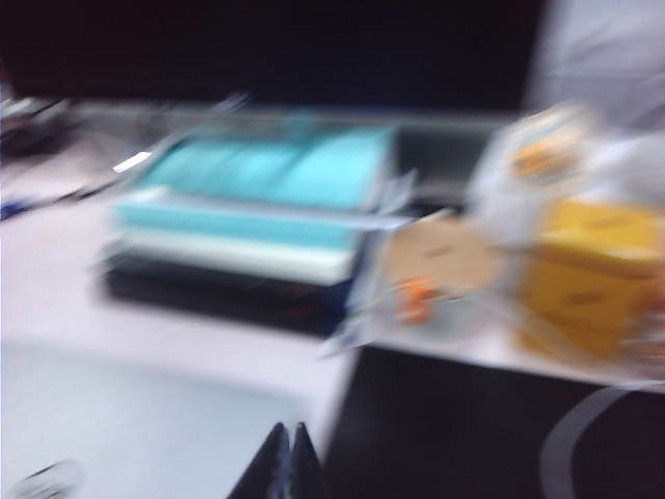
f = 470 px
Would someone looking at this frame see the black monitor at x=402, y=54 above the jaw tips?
Yes
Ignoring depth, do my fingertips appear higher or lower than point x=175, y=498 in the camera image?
Higher
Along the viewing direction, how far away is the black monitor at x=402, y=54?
14.4 inches
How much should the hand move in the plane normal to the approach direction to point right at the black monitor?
Right by 2.0 inches and up by 0.7 inches
